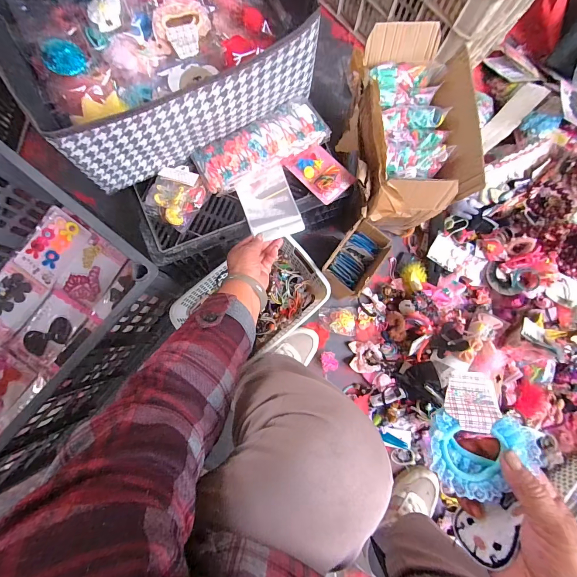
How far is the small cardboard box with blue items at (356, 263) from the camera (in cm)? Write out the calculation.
Edges: (381, 231), (334, 297)
Real span ≈ 18.0 cm
Span in pixels = √((381 - 334)² + (297 - 231)²) = 81 px
Focal length ≈ 310 px
Depth = focal length · real span / span in pixels = 310 · 18.0 / 81 = 68.9 cm
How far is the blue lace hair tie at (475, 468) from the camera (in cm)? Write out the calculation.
Edges: (429, 454), (542, 454)
Real span ≈ 9.7 cm
Span in pixels = 542 - 429 = 113 px
Depth = focal length · real span / span in pixels = 310 · 9.7 / 113 = 26.6 cm
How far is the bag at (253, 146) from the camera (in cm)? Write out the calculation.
Edges: (201, 176), (319, 115)
Real span ≈ 23.0 cm
Span in pixels = √((319 - 201)² + (176 - 115)²) = 133 px
Depth = focal length · real span / span in pixels = 310 · 23.0 / 133 = 53.6 cm
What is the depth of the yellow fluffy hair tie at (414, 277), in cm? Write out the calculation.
Edges: (413, 261), (413, 293)
Real span ≈ 7.3 cm
Span in pixels = 293 - 261 = 32 px
Depth = focal length · real span / span in pixels = 310 · 7.3 / 32 = 70.7 cm
